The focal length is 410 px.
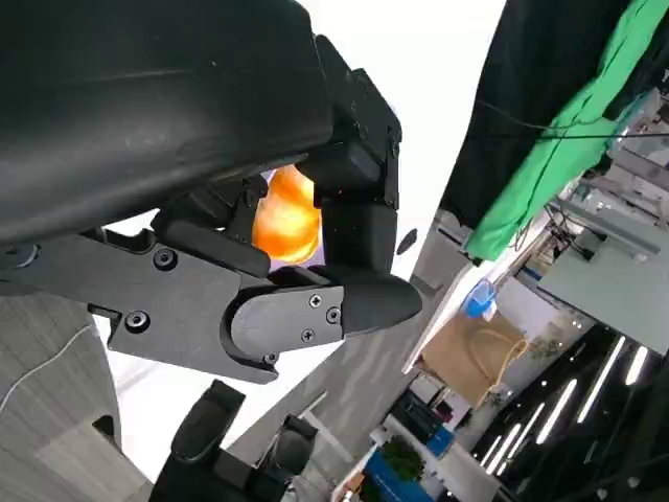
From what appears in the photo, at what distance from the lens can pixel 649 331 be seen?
1.07m

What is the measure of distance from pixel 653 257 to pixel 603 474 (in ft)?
12.89

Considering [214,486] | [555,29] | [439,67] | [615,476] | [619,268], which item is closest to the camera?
[214,486]

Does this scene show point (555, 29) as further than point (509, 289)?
No

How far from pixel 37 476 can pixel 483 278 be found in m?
1.72

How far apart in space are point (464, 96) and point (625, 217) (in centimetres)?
112.6

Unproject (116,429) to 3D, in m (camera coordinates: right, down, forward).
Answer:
(-0.216, 0.172, 0.394)

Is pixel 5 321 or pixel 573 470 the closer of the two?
pixel 5 321

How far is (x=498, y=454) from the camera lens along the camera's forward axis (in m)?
5.72

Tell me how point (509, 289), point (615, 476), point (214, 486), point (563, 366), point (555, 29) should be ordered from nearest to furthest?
point (214, 486) < point (555, 29) < point (615, 476) < point (563, 366) < point (509, 289)

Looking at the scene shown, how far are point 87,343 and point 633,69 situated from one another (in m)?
1.62

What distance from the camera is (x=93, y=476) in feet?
5.70

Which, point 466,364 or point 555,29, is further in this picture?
point 466,364

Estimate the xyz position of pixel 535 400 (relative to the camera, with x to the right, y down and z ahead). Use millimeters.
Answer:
(2858, 2164, 5976)

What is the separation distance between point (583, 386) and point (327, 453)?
3.61m

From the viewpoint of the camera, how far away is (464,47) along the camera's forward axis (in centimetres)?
47.2

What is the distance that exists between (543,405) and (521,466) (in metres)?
0.88

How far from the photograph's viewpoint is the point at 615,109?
0.92m

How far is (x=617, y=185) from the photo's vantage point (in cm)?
531.9

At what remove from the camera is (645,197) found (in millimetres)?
5192

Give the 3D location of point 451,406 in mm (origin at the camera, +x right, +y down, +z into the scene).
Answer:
(1734, 2414, 6422)

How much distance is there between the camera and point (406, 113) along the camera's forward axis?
0.46 m

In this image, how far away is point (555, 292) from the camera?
3.936ft
